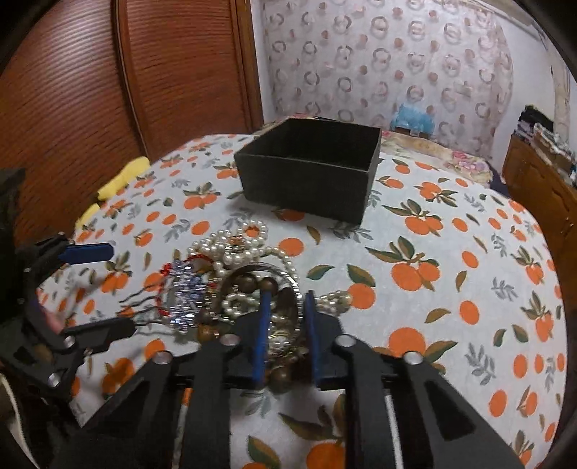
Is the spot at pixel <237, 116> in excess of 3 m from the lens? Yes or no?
No.
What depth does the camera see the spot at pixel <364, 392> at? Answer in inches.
It's 2.1 in away.
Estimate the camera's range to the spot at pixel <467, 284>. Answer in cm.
13.9 cm.
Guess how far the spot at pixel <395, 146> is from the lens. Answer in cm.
Close to 103.6 cm.
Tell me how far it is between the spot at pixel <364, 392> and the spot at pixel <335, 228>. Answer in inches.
Around 6.2 in, point to point.
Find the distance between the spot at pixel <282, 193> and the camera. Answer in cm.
Close to 20.9 cm.
